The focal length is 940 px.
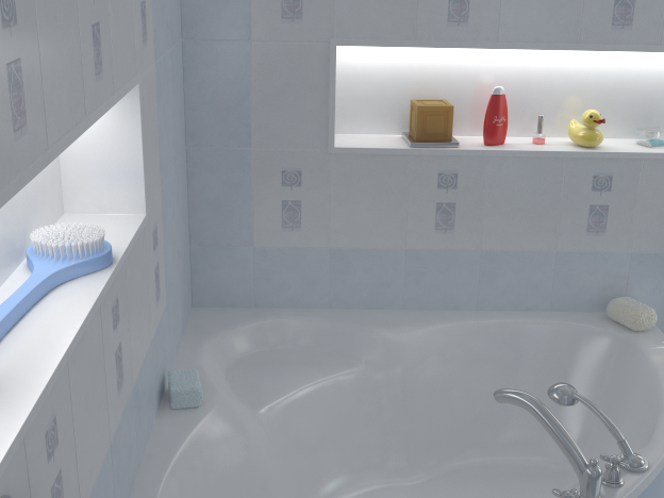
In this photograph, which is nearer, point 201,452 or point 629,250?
point 201,452

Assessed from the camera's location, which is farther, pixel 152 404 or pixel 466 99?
pixel 466 99

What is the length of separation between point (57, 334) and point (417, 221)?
1.68 m

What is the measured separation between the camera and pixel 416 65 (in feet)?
10.3

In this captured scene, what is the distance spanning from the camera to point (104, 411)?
73.9 inches

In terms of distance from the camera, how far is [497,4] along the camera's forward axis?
114 inches

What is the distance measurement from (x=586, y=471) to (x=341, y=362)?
106cm

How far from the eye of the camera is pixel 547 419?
2.17 metres

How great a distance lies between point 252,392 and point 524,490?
36.0 inches

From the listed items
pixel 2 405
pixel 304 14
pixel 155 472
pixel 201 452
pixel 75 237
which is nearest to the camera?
pixel 2 405

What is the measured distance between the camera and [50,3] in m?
1.49

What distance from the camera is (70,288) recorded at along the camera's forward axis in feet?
6.00

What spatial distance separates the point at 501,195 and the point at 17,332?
1850 millimetres

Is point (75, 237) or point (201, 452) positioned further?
point (201, 452)

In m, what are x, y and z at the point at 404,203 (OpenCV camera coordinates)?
(0.24, -0.15, 3.09)

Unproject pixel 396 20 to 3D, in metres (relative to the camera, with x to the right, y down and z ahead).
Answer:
(0.20, -0.69, 2.90)

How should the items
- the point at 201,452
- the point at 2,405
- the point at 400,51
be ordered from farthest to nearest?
the point at 400,51 → the point at 201,452 → the point at 2,405

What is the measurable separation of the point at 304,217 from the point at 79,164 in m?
1.00

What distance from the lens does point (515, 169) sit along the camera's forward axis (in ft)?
10.0

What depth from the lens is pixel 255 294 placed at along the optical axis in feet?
10.5

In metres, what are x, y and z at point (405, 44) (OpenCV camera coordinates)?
(0.23, -0.63, 2.92)

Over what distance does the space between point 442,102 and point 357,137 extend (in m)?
0.30

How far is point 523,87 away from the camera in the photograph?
3165 mm
